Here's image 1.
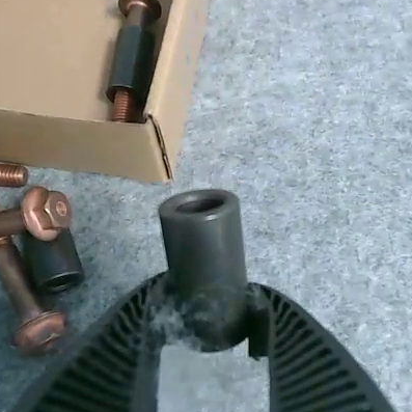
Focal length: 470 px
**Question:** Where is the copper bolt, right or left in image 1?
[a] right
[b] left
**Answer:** b

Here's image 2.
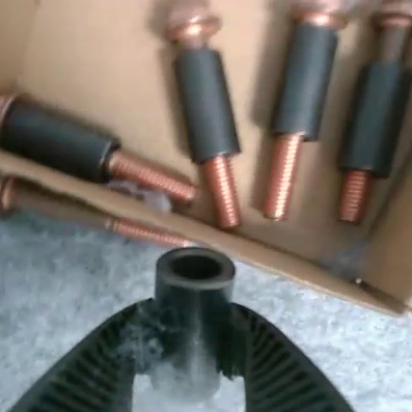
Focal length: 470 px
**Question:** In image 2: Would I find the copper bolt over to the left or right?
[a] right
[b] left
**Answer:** b

